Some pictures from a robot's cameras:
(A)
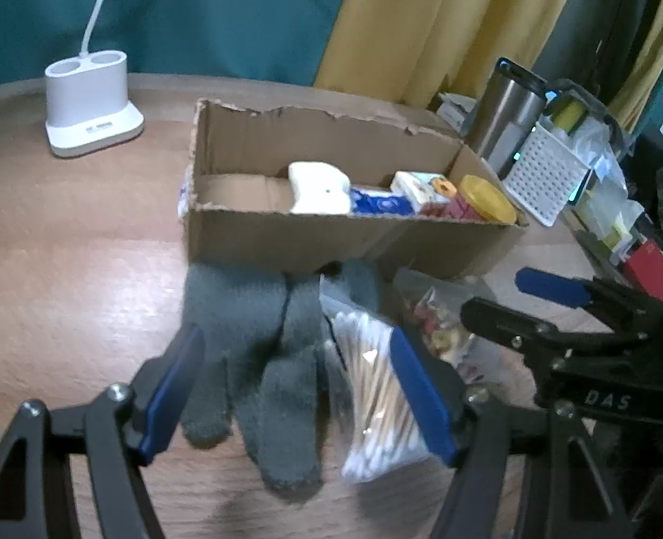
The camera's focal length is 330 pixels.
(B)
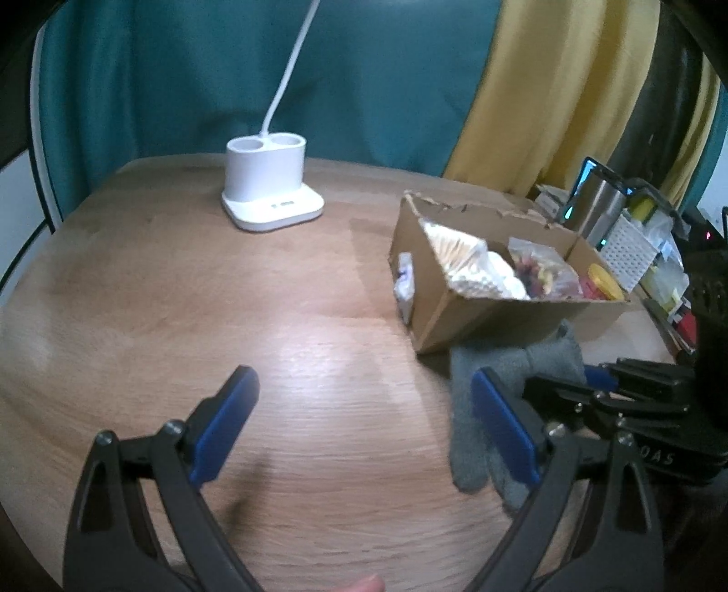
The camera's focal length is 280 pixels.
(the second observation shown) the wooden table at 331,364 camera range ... 0.174 m
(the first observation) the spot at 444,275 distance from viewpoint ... 0.253 m
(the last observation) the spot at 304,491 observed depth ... 0.115 m
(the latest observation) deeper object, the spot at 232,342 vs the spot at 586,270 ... The spot at 586,270
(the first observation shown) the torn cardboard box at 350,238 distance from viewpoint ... 0.175 m
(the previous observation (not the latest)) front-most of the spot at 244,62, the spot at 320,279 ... The spot at 320,279
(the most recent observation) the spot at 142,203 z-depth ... 0.253 m
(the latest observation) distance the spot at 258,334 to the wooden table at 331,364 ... 0.054 m
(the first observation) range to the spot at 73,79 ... 0.186 m
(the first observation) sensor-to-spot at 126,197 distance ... 0.208 m
